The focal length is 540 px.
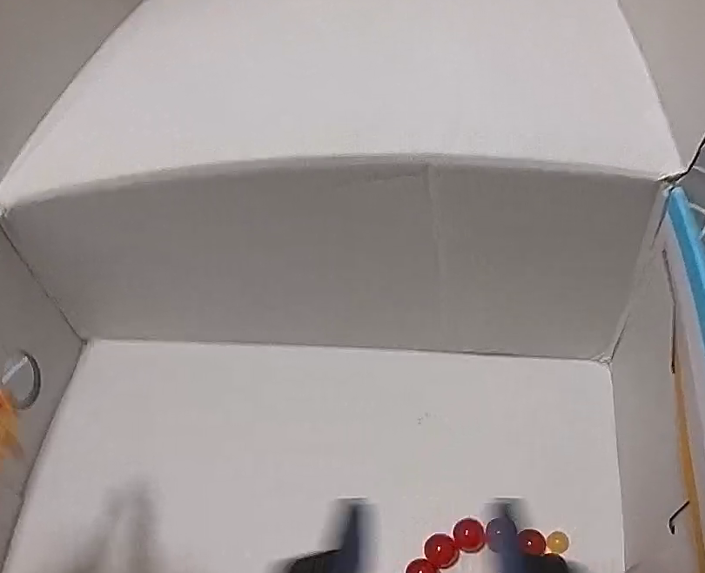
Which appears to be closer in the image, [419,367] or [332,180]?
[332,180]

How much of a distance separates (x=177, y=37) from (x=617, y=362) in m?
0.317

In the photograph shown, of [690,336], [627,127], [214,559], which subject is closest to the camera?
[690,336]

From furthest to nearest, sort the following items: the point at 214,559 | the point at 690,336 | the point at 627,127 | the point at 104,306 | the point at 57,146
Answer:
the point at 104,306 → the point at 57,146 → the point at 214,559 → the point at 627,127 → the point at 690,336

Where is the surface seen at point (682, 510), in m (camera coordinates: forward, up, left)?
(0.133, -0.067, -0.103)

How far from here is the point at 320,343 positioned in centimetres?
29.0

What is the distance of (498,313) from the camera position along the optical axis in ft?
0.808

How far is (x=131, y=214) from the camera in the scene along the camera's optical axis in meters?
0.239

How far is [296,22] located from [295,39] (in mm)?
22

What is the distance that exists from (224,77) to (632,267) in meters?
0.214

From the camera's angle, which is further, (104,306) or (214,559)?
(104,306)

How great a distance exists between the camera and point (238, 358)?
11.69 inches

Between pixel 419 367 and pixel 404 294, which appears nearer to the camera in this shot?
pixel 404 294

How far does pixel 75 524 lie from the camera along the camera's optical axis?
240mm

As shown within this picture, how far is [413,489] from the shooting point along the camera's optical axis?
229 millimetres

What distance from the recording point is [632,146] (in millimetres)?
183

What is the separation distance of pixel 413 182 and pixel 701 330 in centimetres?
11.6

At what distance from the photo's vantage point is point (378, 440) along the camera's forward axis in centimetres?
24.9

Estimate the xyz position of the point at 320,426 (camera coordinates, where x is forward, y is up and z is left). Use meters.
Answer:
(0.259, -0.068, 0.016)

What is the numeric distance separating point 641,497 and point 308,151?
19.2cm

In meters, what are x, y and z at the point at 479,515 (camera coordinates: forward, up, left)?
(0.215, -0.100, -0.055)

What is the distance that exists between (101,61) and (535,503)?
1.208 feet

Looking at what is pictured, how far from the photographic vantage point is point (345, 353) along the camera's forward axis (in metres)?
0.287
